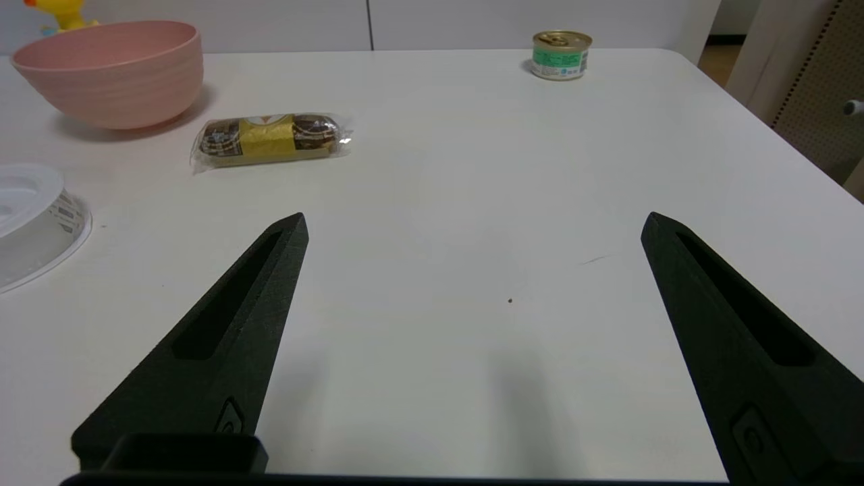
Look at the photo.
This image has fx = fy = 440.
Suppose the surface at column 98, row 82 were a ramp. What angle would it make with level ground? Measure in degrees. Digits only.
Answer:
76
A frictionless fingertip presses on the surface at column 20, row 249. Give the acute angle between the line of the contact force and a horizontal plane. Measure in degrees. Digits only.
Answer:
2
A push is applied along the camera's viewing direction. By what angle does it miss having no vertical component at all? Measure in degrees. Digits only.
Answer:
41
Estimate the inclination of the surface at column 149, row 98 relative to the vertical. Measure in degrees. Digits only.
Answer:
22
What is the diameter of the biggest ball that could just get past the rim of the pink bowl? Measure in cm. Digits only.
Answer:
14
